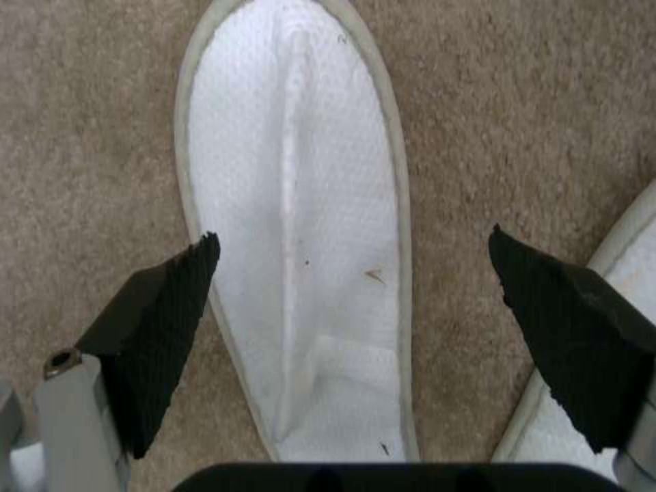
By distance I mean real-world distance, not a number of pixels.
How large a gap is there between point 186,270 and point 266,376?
0.288ft

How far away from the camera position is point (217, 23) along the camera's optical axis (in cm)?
13.5

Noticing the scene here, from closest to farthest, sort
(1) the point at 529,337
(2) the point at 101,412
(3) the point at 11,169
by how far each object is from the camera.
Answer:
(2) the point at 101,412 → (1) the point at 529,337 → (3) the point at 11,169

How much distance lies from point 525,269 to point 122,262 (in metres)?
0.202

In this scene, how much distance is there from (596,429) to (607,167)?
0.374 ft

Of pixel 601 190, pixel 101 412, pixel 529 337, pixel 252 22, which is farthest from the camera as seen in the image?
pixel 601 190

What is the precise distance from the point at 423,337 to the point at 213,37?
0.493 ft

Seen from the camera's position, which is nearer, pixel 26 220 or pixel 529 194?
pixel 529 194

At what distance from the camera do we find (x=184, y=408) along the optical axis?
8.28 inches

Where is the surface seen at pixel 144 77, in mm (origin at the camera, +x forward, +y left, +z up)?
(167, 93, 64)

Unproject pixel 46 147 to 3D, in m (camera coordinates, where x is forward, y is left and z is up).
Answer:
(0.181, 0.155, 0.040)

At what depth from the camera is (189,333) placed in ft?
0.326

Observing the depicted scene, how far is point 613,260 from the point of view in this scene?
147 millimetres

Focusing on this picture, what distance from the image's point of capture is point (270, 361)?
16.8 centimetres

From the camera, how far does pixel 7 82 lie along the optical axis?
175 millimetres

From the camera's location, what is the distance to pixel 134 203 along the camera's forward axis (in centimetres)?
18.3

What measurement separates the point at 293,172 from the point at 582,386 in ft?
0.326

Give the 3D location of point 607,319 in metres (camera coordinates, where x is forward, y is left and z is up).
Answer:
(0.077, -0.066, -0.013)

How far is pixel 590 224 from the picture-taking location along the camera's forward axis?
159mm

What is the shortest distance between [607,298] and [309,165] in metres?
0.098

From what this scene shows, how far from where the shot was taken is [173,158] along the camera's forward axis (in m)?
0.175

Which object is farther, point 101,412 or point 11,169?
point 11,169

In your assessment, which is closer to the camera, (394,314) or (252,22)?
(252,22)
